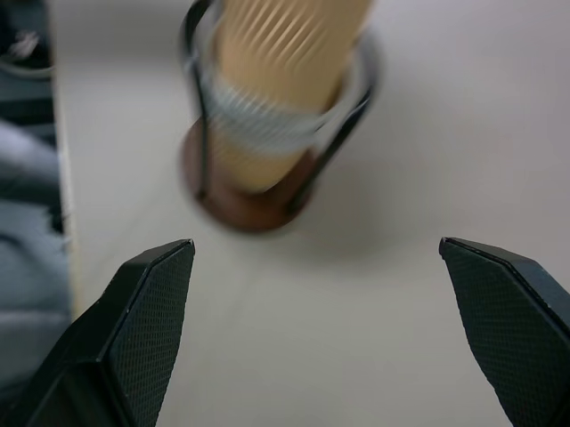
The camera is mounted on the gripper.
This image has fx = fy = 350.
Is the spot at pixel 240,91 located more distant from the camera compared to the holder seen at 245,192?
no
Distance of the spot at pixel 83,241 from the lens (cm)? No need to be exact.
I'd say 24 cm.
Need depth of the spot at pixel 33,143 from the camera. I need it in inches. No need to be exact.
I'd estimate 18 in.
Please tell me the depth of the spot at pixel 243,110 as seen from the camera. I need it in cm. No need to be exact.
About 16 cm.
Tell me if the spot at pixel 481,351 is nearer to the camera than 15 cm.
yes
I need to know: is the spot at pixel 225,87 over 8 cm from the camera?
yes
